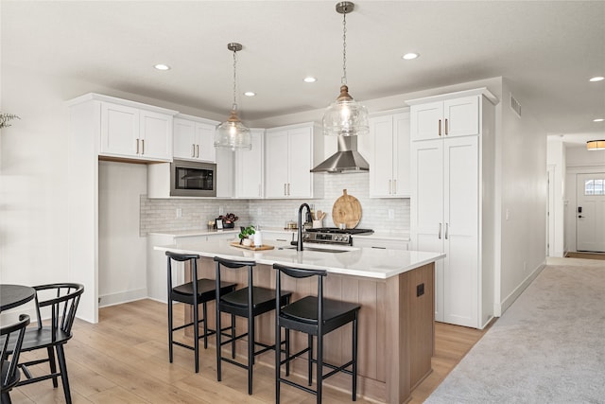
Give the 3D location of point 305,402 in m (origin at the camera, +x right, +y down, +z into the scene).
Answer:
(0.02, 1.29, 2.59)

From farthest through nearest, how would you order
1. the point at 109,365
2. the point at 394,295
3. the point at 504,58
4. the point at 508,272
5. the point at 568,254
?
the point at 568,254 → the point at 508,272 → the point at 504,58 → the point at 109,365 → the point at 394,295

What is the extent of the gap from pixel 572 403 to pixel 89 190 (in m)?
4.62

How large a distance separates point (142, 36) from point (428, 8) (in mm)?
2274

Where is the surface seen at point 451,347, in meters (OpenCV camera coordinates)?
(1.31, 1.28, 3.52)

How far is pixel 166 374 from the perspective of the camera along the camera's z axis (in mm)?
3020

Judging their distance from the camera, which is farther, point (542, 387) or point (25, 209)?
point (25, 209)

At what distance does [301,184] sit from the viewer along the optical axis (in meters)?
5.80

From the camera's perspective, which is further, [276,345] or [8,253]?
[8,253]

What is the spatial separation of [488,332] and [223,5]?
3732mm

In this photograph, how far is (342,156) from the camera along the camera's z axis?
5277 mm

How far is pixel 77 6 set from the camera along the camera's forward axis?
2.83 meters

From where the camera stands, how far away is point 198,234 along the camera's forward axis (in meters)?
5.28

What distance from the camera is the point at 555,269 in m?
7.46

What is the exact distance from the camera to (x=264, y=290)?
121 inches

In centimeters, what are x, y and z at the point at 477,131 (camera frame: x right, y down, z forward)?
(175, -71, 400)

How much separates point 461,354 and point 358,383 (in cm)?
118

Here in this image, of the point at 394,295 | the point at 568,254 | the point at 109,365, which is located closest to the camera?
the point at 394,295

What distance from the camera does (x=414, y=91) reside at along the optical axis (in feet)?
16.3

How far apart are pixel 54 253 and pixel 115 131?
1488 millimetres

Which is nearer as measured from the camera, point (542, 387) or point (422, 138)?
point (542, 387)

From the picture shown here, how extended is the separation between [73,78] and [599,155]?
11.0 m

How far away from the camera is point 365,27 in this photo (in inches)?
124
